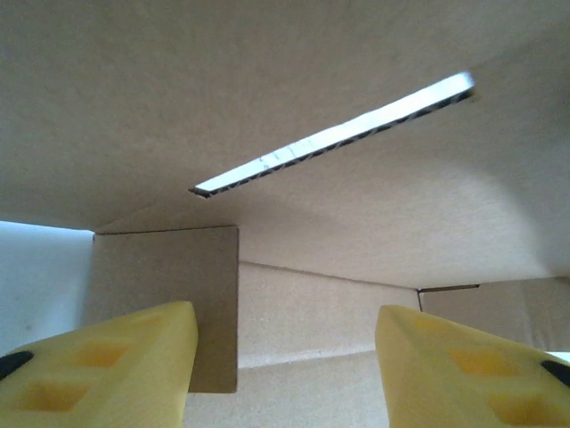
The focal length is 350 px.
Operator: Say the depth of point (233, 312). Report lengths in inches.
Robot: about 3.8 inches
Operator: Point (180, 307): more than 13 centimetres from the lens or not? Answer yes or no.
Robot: no
